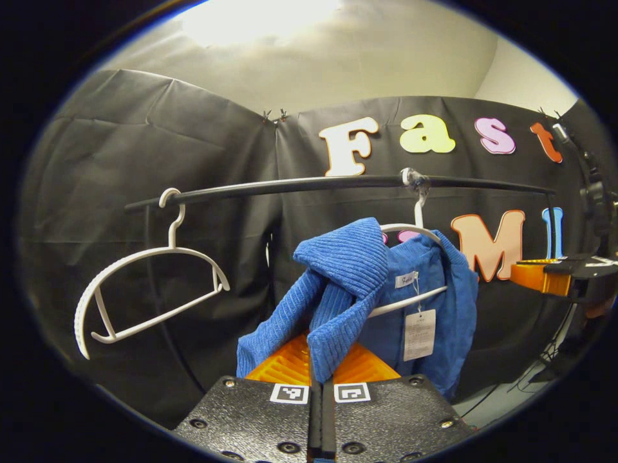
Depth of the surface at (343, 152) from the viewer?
79.8 cm
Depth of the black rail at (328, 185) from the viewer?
24.4 cm
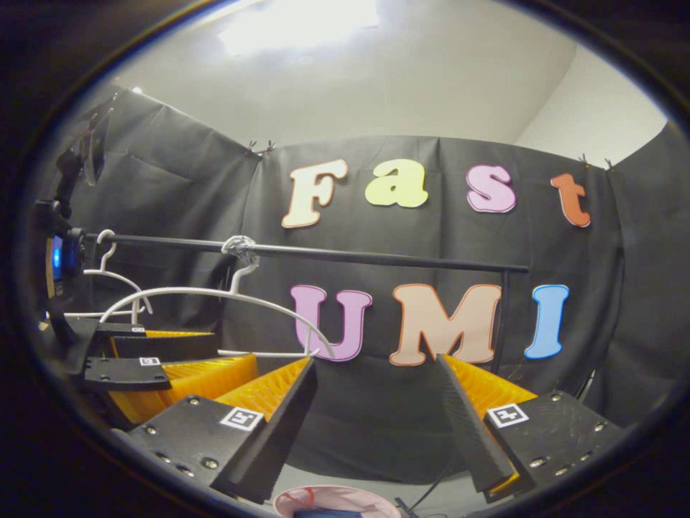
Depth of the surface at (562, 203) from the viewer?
56.8 cm
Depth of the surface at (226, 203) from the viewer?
95.9 cm
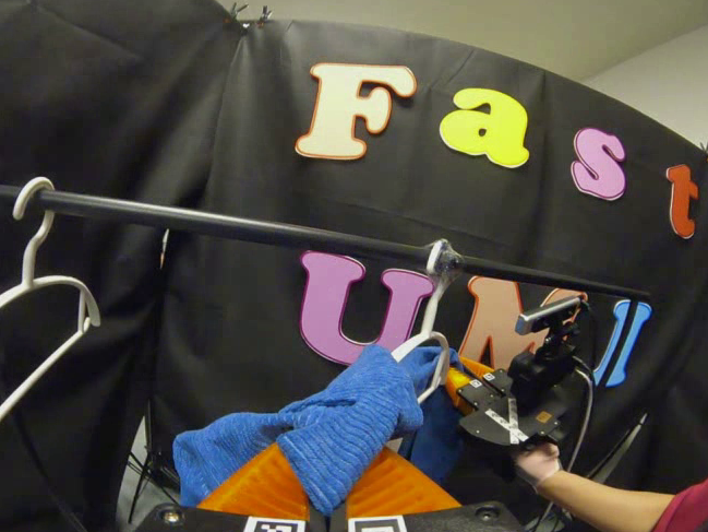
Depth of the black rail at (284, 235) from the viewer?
25.1 cm
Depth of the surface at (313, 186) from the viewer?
79.4 cm
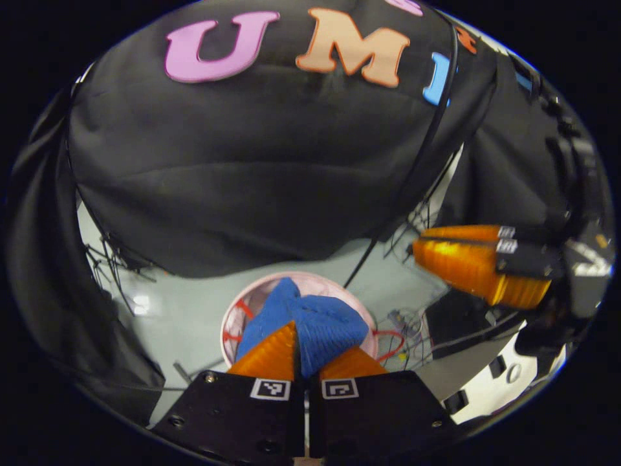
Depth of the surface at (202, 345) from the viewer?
82.5 cm
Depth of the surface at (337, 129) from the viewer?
51.2 cm
